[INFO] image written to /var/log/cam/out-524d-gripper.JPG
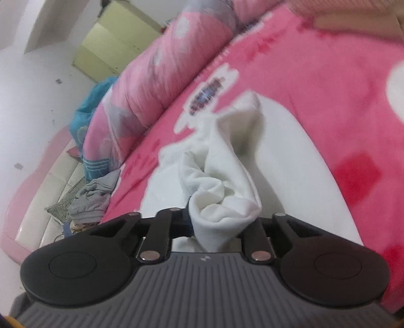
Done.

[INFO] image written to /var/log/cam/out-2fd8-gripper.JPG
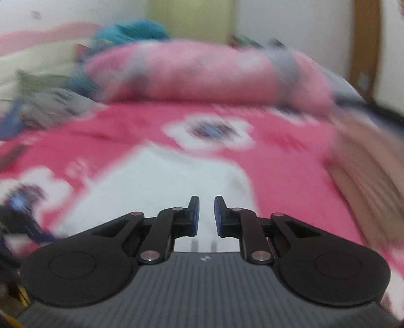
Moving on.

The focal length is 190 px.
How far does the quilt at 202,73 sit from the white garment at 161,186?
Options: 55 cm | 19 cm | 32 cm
55 cm
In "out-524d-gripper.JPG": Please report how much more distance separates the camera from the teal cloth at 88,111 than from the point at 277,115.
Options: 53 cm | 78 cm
78 cm
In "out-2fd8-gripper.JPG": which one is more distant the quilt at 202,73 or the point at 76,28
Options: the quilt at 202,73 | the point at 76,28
the point at 76,28
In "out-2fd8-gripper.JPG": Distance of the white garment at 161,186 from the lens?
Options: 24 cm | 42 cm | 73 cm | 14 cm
24 cm
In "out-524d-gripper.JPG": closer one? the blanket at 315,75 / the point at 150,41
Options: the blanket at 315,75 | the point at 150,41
the blanket at 315,75
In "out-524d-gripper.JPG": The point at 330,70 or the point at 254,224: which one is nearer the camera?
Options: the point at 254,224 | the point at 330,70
the point at 254,224
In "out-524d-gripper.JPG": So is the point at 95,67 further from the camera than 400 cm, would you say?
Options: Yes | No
No
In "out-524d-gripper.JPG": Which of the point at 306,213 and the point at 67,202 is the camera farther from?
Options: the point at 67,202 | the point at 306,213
the point at 67,202
